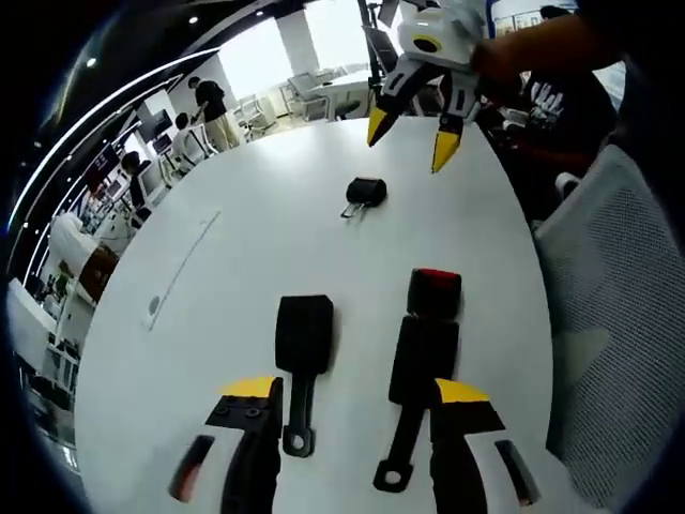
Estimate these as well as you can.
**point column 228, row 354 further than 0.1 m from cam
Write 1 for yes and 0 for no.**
1

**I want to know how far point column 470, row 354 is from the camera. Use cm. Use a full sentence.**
Point column 470, row 354 sits 18.3 cm from the camera.

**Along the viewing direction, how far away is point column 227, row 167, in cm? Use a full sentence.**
Point column 227, row 167 sits 60.6 cm from the camera.

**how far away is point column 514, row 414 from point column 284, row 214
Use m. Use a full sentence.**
Going straight from point column 284, row 214 to point column 514, row 414 covers 0.412 m.

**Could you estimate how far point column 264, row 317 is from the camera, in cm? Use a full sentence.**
Seen from the camera, point column 264, row 317 lies at a depth of 25.2 cm.

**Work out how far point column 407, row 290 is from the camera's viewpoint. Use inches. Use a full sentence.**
The range from the camera to point column 407, row 290 is 9.3 in.

